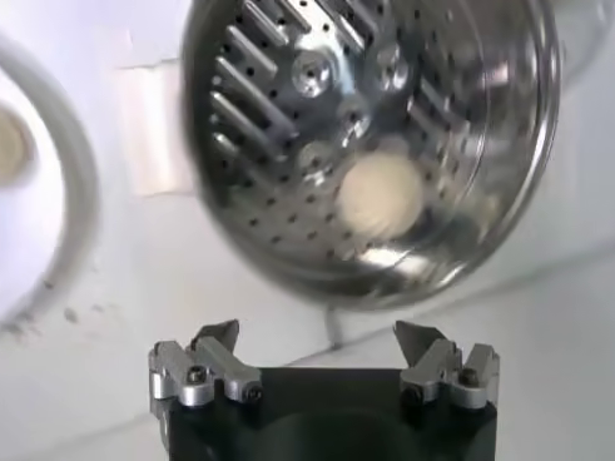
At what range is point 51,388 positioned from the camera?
1.456 ft

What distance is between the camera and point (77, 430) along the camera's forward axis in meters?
0.461

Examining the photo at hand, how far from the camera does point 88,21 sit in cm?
39.9

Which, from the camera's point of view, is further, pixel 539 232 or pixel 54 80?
pixel 539 232

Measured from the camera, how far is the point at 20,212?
15.84 inches

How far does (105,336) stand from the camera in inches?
17.91

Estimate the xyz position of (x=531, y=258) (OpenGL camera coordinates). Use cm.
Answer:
(36.4, -4.6, -67.0)

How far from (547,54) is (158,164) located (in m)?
0.316

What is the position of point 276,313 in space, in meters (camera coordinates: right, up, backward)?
(-0.040, -0.106, -0.525)

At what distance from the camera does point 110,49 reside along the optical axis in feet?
1.344

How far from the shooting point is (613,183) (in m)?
0.712

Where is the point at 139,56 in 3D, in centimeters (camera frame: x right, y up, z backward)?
(-17.4, 18.0, -42.0)

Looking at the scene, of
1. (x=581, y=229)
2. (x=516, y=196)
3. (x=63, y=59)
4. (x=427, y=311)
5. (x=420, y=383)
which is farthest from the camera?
(x=581, y=229)

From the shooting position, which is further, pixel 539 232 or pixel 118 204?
pixel 539 232

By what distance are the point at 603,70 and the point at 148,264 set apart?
0.738 m

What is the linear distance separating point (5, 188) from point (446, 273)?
42.3 cm

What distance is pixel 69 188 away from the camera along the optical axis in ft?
1.362

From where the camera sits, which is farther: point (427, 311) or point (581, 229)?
point (581, 229)

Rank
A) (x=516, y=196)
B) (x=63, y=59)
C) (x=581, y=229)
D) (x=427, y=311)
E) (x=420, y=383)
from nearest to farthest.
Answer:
(x=420, y=383) < (x=516, y=196) < (x=63, y=59) < (x=427, y=311) < (x=581, y=229)

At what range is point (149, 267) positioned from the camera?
18.08 inches

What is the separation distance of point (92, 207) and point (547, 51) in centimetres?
44.9

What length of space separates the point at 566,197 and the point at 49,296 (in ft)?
2.476

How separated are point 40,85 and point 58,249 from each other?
16.4 centimetres
